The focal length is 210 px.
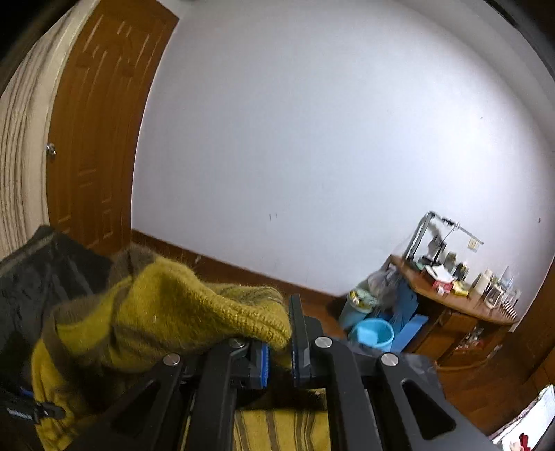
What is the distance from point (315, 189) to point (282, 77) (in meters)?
0.851

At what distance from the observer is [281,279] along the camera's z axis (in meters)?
1.636

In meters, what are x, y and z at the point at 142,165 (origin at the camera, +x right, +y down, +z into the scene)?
(-1.189, -0.645, 1.471)

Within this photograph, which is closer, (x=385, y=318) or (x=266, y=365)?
(x=266, y=365)

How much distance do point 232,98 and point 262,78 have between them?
256 millimetres

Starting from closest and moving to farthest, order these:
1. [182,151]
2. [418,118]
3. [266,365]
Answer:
[266,365] → [418,118] → [182,151]

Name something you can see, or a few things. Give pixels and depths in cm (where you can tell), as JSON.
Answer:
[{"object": "cluttered wooden cabinet", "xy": [461, 295], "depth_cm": 111.7}, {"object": "blue basin", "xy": [373, 335], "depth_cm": 122.8}, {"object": "sweater", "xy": [167, 312]}, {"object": "dark cover", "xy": [35, 278]}, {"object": "wooden door", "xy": [97, 139]}]

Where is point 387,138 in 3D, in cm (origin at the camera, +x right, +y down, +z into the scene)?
(72.2, -69.6, 120.6)

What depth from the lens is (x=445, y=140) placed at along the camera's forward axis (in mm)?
1109

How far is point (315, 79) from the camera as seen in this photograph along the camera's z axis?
3.766 feet

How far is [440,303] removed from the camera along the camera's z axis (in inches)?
39.60

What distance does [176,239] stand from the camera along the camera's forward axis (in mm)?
1653

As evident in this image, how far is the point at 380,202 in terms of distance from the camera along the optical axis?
1350mm

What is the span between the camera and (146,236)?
5.419 ft

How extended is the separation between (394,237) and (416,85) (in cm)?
118.7

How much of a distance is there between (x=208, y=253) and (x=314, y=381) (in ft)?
5.564

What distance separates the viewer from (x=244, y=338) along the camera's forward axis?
78 mm

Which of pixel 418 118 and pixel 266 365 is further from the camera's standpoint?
pixel 418 118
